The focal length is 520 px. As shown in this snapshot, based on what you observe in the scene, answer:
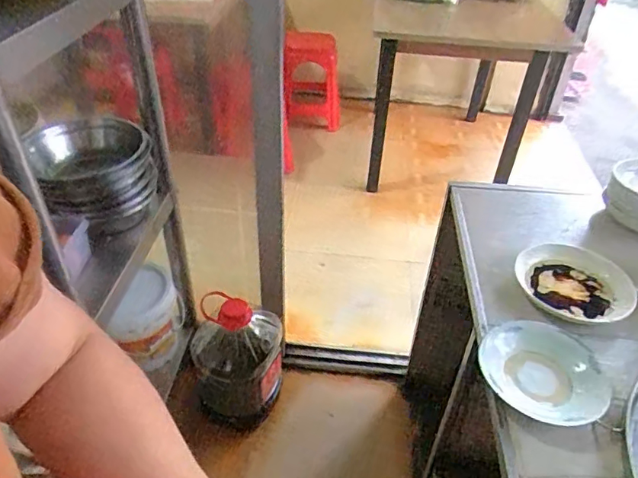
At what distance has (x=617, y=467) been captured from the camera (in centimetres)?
57.0

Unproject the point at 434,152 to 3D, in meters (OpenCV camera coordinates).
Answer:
(0.631, -0.474, 2.825)

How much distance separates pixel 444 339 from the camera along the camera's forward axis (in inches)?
53.11

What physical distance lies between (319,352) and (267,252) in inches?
14.94

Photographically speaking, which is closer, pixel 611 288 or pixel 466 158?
pixel 611 288

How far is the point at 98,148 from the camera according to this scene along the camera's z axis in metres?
1.056

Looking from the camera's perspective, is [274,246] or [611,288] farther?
[274,246]

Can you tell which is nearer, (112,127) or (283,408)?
(112,127)

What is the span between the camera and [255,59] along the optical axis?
46.54 inches

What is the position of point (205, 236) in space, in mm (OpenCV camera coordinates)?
(-289, -7, 1311)

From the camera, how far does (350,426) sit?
53.43 inches

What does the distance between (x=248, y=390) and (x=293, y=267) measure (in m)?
0.680

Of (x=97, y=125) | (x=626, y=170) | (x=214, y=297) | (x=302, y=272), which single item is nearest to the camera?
(x=626, y=170)

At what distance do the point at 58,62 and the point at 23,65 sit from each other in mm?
81

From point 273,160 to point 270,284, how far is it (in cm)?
32.3

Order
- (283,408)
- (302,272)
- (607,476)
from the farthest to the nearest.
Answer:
1. (302,272)
2. (283,408)
3. (607,476)

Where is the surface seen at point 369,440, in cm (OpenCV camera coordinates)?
(12.9, 51.8, 132.3)

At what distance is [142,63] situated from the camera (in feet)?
3.402

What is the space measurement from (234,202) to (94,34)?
471mm

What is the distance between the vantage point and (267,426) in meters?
1.365

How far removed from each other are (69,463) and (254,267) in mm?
1039

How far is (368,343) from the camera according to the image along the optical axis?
5.170 ft

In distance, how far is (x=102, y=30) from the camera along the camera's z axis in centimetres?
102.1
